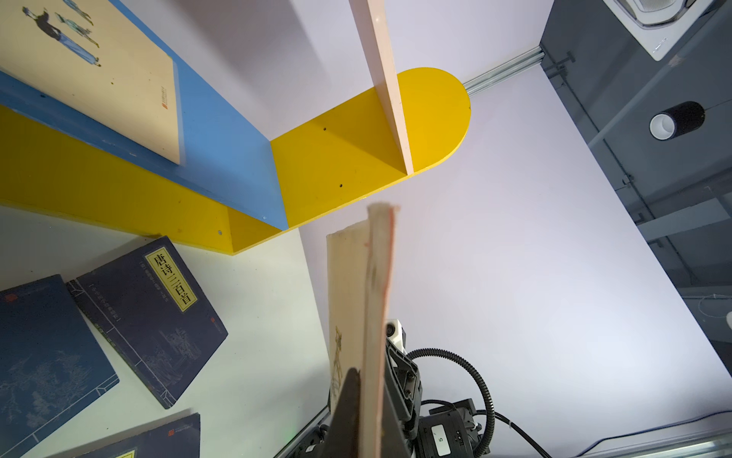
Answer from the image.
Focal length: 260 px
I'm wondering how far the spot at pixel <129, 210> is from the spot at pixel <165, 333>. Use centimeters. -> 17.1
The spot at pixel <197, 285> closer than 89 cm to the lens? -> Yes.
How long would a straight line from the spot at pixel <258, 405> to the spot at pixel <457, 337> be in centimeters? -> 56.3
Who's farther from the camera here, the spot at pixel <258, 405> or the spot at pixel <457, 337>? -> spot at pixel <457, 337>
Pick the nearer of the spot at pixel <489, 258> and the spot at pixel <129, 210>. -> spot at pixel <129, 210>
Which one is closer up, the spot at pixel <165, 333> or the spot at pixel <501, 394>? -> spot at pixel <165, 333>
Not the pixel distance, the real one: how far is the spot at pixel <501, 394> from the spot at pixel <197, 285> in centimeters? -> 80.9
